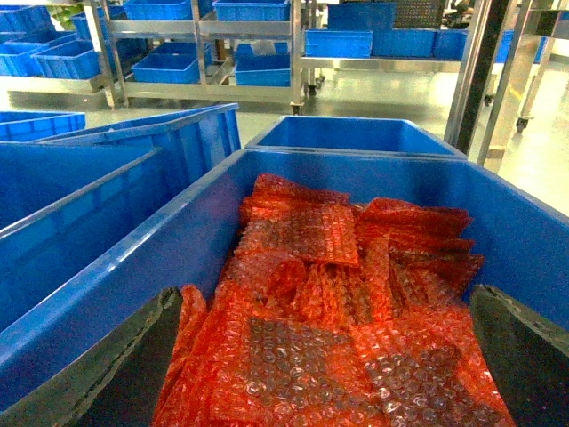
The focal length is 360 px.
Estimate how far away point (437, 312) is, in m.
0.299
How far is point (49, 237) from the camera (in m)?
0.329
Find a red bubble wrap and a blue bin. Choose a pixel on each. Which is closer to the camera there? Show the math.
Red bubble wrap: at (316, 235), depth ≈ 43.8 cm
Blue bin: at (295, 132), depth ≈ 98.3 cm
Compare the depths: 43.8 < 98.3
Closer to the camera: red bubble wrap
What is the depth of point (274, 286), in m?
0.346
